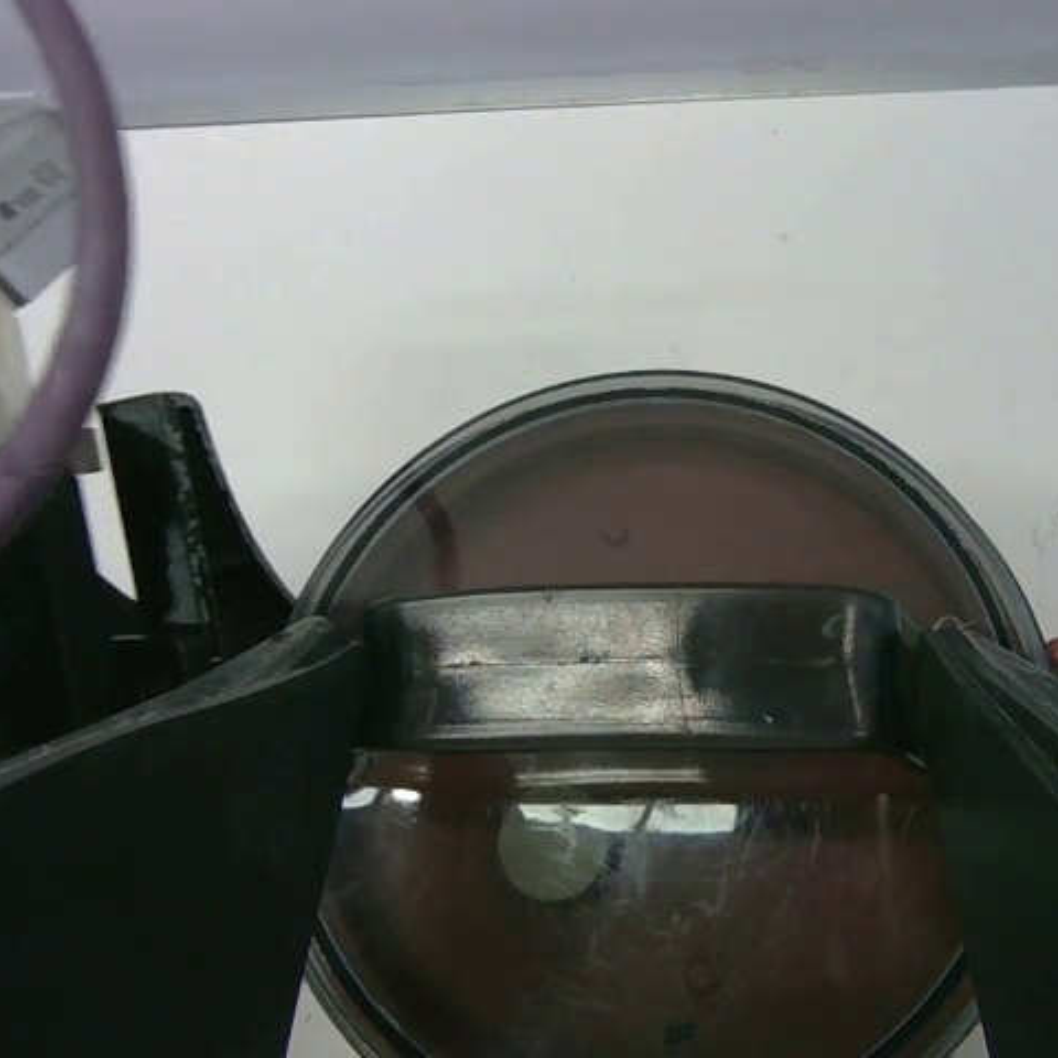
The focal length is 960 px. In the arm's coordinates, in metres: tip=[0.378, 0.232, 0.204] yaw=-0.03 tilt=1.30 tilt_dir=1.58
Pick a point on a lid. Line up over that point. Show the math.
Lid: at (602, 902)
Where the gripper would land: (637, 644)
Offset right in the image ≈ -0.009 m
Offset up in the image ≈ -0.036 m
Image right, in the arm's axes = (cos(yaw), sin(yaw)) = (cos(-0.03), sin(-0.03)) = (1.000, -0.030)
Image up, in the arm's axes = (-sin(yaw), cos(yaw)) = (0.030, 1.000)
Move = offset right × image right + offset up × image up = -0.009 × (1.000, -0.030) + (-0.036) × (0.030, 1.000) = (-0.010, -0.036) m
Goal = tip + move = (0.378, 0.232) + (-0.010, -0.036) = (0.368, 0.196) m
Distance to move = √((-0.010)² + (-0.036)²) = 0.037 m
Already lined up (within 0.02 m)? 0.037 ≥ 0.02, so no
